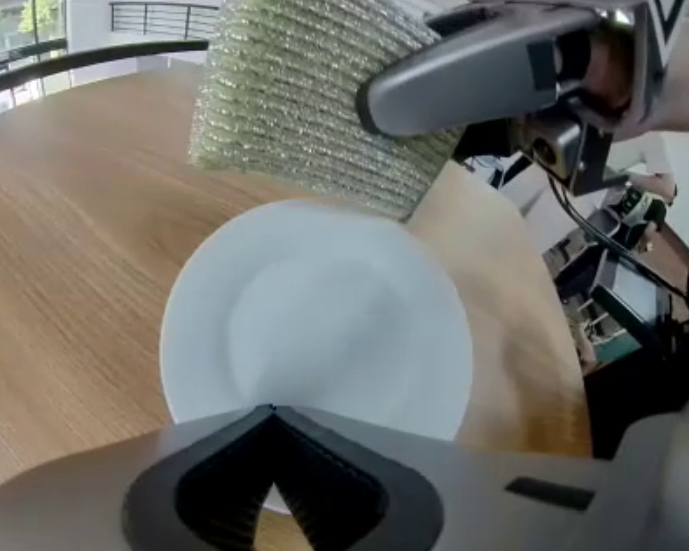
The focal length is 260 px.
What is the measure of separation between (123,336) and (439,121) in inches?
7.16

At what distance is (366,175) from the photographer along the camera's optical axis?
121 millimetres

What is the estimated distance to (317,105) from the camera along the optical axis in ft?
0.304

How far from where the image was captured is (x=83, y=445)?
6.9 cm

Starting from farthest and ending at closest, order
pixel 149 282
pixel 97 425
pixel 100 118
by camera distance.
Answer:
1. pixel 100 118
2. pixel 149 282
3. pixel 97 425

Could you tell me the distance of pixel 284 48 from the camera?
7.5 cm

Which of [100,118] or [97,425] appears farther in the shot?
[100,118]

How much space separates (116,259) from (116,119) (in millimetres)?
280

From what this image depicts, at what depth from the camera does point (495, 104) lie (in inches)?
3.44

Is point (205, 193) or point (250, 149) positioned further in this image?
point (205, 193)

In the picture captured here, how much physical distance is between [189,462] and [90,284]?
13.9 centimetres

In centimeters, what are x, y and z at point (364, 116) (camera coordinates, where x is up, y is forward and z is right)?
(6.4, 10.0, 1.0)

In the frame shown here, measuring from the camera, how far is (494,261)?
30.8 cm

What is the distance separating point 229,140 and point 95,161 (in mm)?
237

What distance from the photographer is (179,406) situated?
0.344 ft

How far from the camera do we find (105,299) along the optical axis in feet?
0.377

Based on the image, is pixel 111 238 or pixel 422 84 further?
pixel 111 238

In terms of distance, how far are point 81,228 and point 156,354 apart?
127 mm

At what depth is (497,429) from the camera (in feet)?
0.536

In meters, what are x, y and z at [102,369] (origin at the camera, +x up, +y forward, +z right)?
(-0.050, 0.093, -0.120)

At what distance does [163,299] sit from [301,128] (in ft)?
0.403

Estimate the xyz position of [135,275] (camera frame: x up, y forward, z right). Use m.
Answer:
(0.001, 0.133, -0.131)

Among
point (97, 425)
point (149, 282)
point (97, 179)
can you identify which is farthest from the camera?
point (97, 179)
